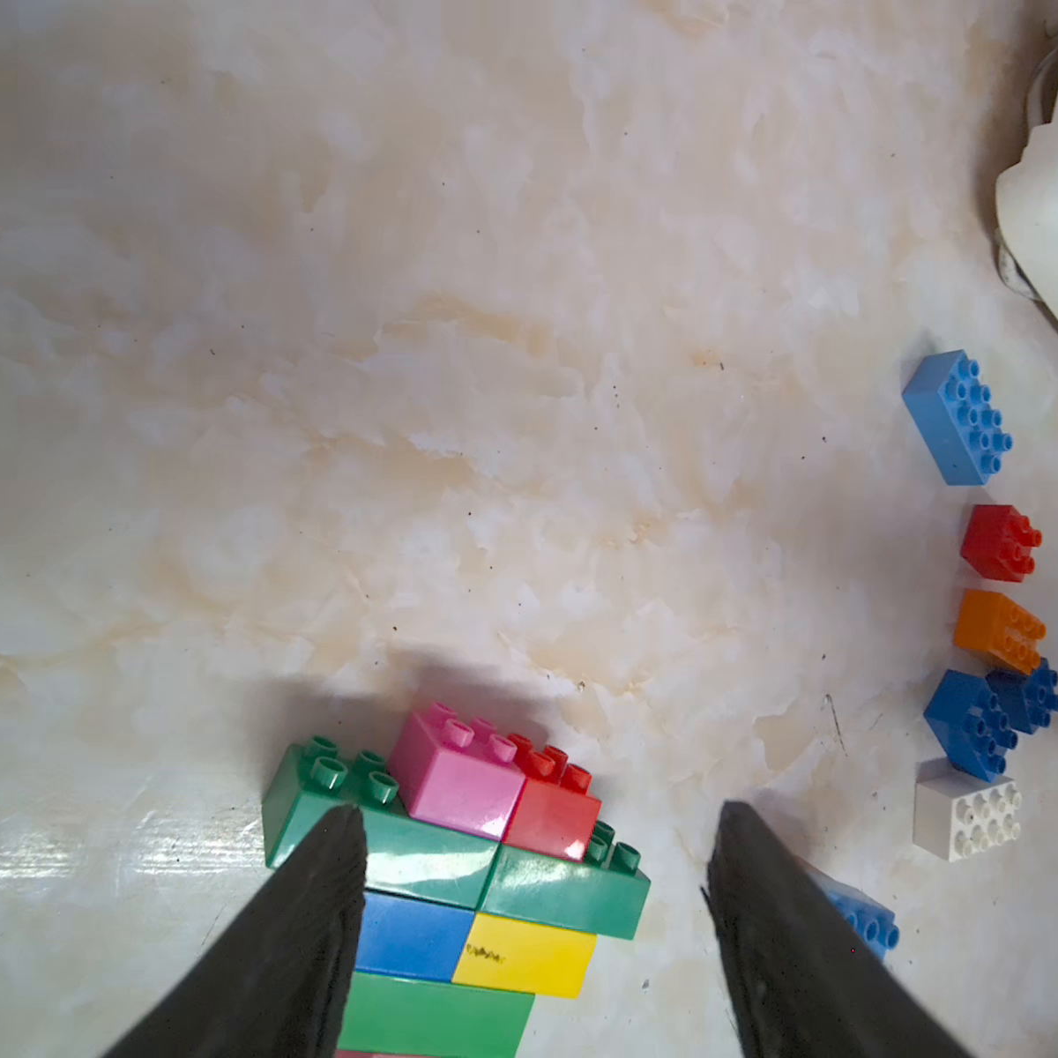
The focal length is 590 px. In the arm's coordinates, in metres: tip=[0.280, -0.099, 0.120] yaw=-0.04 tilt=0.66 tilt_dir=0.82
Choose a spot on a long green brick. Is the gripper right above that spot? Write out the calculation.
Long green brick: at (428, 861)
Going straight down, the gripper lands at: (379, 680)
Gap right in the picture: about 0.007 m
Gap up in the picture: about -0.042 m
Picture right, in the arm's axes = (cos(yaw), sin(yaw)) = (cos(-0.04), sin(-0.04)) = (0.999, -0.040)
Picture up, in the arm's axes = (-sin(yaw), cos(yaw)) = (0.040, 0.999)
Move = gap right * picture right + gap up * picture up = 0.007 * (0.999, -0.040) + (-0.042) * (0.040, 0.999) = (0.005, -0.042) m
New position = tip + move = (0.280, -0.099) + (0.005, -0.042) = (0.285, -0.141) m
Distance to move = sqrt(0.005^2 + (-0.042)^2) = 0.042 m
Lined up (within 0.02 m)? 0.042 >= 0.02, so no
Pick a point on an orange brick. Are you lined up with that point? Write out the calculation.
Orange brick: at (998, 629)
Going straight down, the gripper lands at: (379, 680)
Gap right in the picture: about 0.336 m
Gap up in the picture: about -0.011 m (measured parallel to the ground, though from here the point appears above the landing spot)
Picture right, in the arm's axes = (cos(yaw), sin(yaw)) = (cos(-0.04), sin(-0.04)) = (0.999, -0.040)
Picture up, in the arm's axes = (-sin(yaw), cos(yaw)) = (0.040, 0.999)
Move = gap right * picture right + gap up * picture up = 0.336 * (0.999, -0.040) + (-0.011) * (0.040, 0.999) = (0.335, -0.024) m
New position = tip + move = (0.280, -0.099) + (0.335, -0.024) = (0.615, -0.123) m
Distance to move = sqrt(0.335^2 + (-0.024)^2) = 0.336 m
Lined up (within 0.02 m)? 0.336 >= 0.02, so no
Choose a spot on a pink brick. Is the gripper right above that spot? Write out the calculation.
Pink brick: at (451, 762)
Going straight down, the gripper lands at: (379, 680)
Gap right in the picture: about 0.014 m
Gap up in the picture: about -0.016 m
Picture right, in the arm's axes = (cos(yaw), sin(yaw)) = (cos(-0.04), sin(-0.04)) = (0.999, -0.040)
Picture up, in the arm's axes = (-sin(yaw), cos(yaw)) = (0.040, 0.999)
Move = gap right * picture right + gap up * picture up = 0.014 * (0.999, -0.040) + (-0.016) * (0.040, 0.999) = (0.013, -0.017) m
New position = tip + move = (0.280, -0.099) + (0.013, -0.017) = (0.293, -0.116) m
Distance to move = sqrt(0.013^2 + (-0.017)^2) = 0.021 m
Lined up (within 0.02 m)? 0.021 >= 0.02, so no
